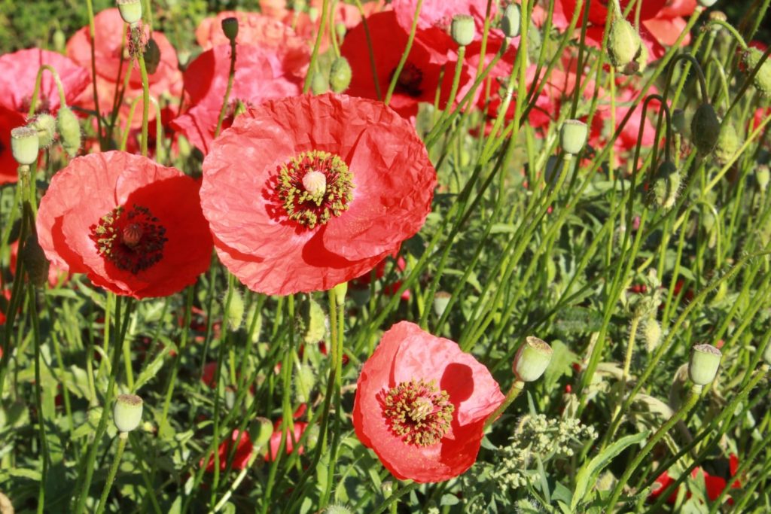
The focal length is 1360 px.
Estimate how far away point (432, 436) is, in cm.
44.9
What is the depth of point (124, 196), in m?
0.464
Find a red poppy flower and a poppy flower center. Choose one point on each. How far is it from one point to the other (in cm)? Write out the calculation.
Red poppy flower: at (315, 191), depth: about 43.9 cm
Poppy flower center: at (315, 187), depth: about 43.8 cm
Offset in the image plane: about 0.1 cm
Depth offset = 43.9 - 43.8 = 0.1 cm
Total distance = sqrt(offset in the image plane^2 + depth offset^2) = sqrt(0.1^2 + 0.1^2) = 0.1 cm
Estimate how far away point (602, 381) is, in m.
0.561
